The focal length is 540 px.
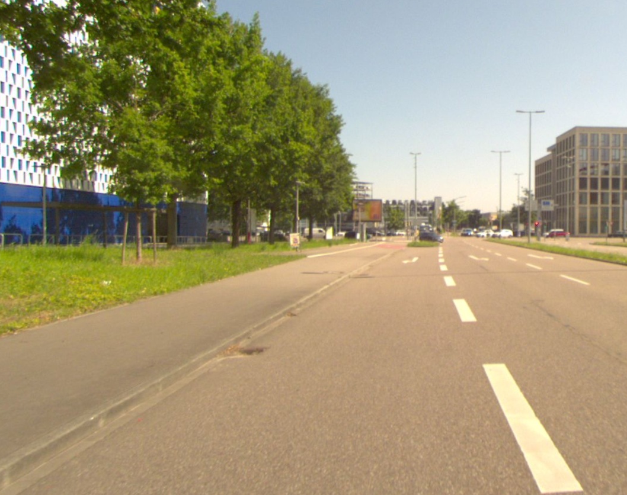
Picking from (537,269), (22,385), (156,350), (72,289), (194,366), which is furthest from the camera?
(537,269)

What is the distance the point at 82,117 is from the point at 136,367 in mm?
23215

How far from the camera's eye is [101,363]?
7391 mm

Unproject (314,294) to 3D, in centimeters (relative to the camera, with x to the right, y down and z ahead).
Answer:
(21, 120, 1411)

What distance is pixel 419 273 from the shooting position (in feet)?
67.8

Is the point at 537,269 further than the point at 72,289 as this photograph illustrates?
Yes

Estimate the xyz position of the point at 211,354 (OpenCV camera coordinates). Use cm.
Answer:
(-122, 142, 775)

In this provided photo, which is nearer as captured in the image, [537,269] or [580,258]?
[537,269]

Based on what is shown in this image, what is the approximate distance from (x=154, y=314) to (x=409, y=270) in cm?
1311

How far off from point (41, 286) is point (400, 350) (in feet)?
30.9

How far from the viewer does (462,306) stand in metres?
11.3

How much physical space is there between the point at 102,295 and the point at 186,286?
2195 millimetres

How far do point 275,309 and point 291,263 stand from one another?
43.7ft

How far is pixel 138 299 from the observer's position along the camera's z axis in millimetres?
12866

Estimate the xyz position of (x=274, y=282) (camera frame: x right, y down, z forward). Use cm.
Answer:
(-91, 105, 1686)

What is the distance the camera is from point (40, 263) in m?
17.7

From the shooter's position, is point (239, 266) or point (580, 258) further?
point (580, 258)

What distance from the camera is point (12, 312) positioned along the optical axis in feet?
37.8

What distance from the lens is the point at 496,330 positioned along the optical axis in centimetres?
851

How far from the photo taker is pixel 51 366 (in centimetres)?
741

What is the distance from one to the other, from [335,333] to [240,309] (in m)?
3.00

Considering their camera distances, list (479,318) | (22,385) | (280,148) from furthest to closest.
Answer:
(280,148) > (479,318) > (22,385)

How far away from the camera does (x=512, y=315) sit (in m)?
9.78
